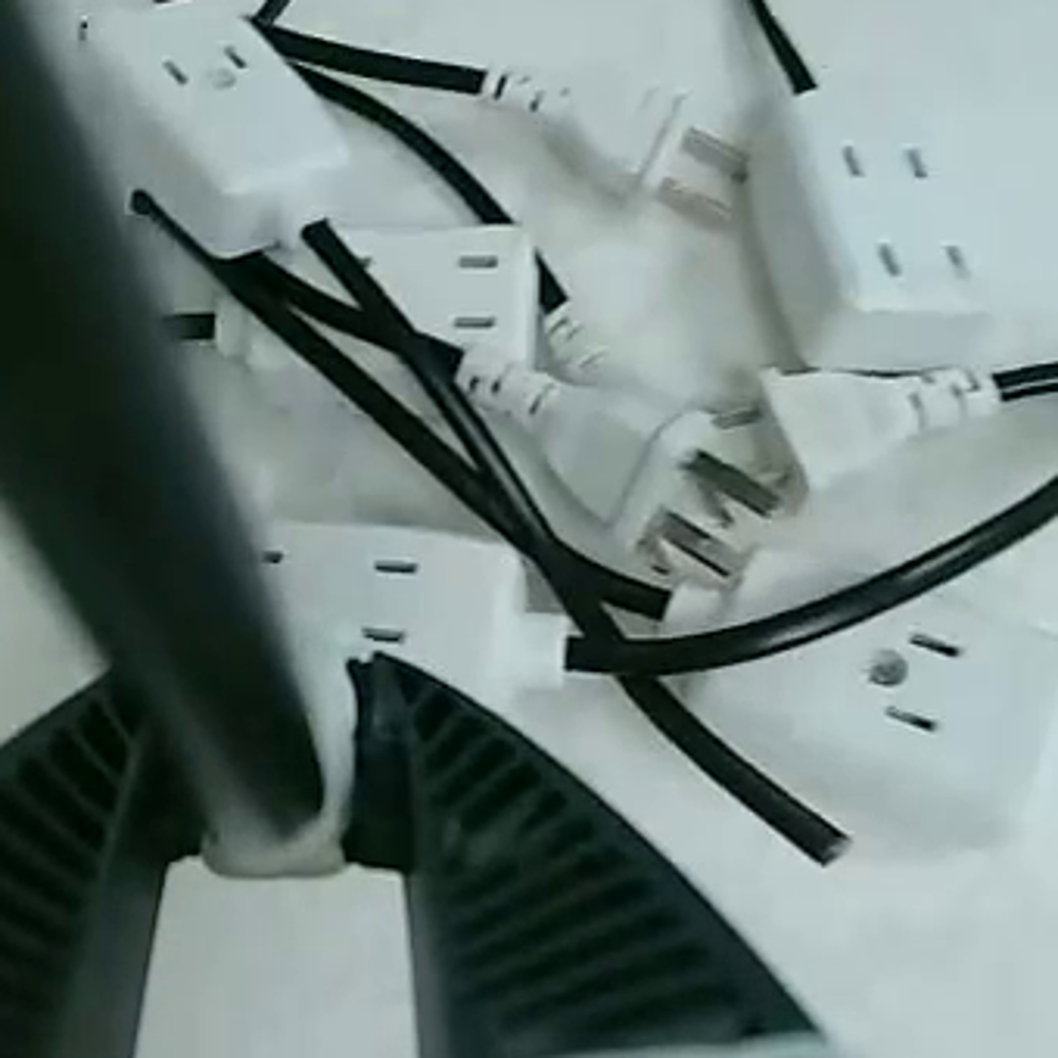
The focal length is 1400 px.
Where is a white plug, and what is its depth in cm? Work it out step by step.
Position in the image: (860, 228)
Edge pixels: (825, 88), (895, 368)
Size in pixels = sqrt((895 - 825)^2 + (368 - 88)^2) = 289 px
True size ≈ 4.9 cm
Distance from the camera = focal length * true size / size in pixels = 1400 * 4.9 / 289 = 23.7 cm
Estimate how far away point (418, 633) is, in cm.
21.1
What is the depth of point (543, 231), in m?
0.256
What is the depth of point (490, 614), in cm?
21.0
